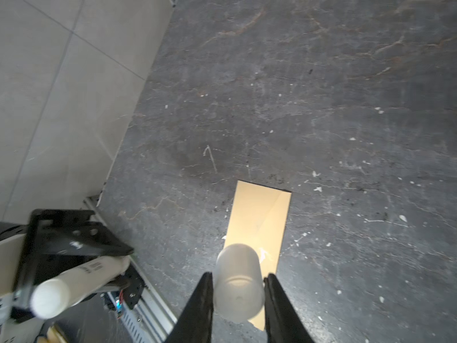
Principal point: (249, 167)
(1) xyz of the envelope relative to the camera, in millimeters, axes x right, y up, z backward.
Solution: 37, -78, -354
